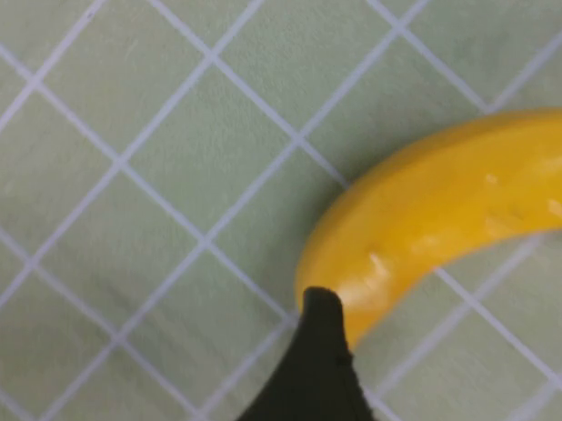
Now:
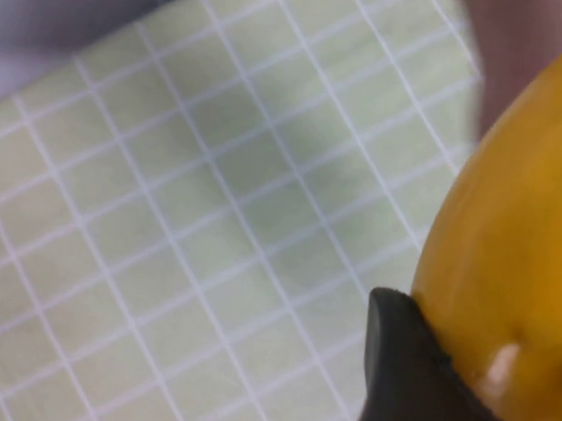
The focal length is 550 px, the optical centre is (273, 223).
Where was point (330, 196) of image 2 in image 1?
out of view
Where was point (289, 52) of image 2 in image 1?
out of view
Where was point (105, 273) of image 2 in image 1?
[206, 60]
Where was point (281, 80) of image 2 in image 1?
out of view
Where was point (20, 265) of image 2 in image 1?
[55, 99]
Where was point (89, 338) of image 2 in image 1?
[222, 186]
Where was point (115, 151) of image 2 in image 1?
out of view
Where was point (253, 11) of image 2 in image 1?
out of view
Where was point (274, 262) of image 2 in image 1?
out of view
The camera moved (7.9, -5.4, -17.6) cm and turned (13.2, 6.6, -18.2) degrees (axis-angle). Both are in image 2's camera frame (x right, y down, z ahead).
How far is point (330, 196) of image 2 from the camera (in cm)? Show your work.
Match in image 1: out of view, so can't triangulate
Estimated depth ≈ 38.2 cm
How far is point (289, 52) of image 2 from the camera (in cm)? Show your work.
Match in image 1: out of view, so can't triangulate
Estimated depth ≈ 39.6 cm
